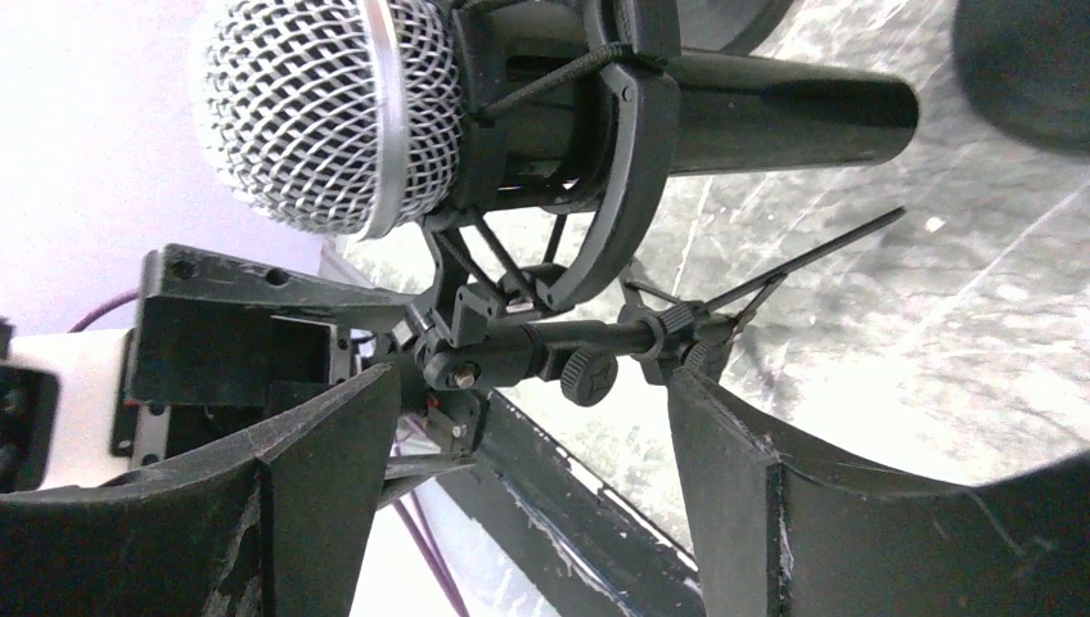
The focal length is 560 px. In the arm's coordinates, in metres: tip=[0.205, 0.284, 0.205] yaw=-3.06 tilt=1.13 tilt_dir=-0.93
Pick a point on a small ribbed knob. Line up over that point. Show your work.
Small ribbed knob: at (588, 378)
Spot straight below the gripper: (831, 344)
Error right in the image ~ -0.022 m
Error up in the image ~ -0.006 m
Image right, in the arm's axes = (cos(yaw), sin(yaw)) = (cos(-3.06), sin(-3.06)) = (-0.997, -0.082)
Image up, in the arm's axes = (-sin(yaw), cos(yaw)) = (0.082, -0.997)
Move = error right * image right + error up * image up = -0.022 * (-0.997, -0.082) + (-0.006) * (0.082, -0.997) = (0.021, 0.008) m
Target = tip + move = (0.205, 0.284) + (0.021, 0.008) = (0.226, 0.292) m
Length of the move = sqrt(0.021**2 + 0.008**2) = 0.022 m
Lined up before moving (within 0.02 m)? 0.022 >= 0.02, so no
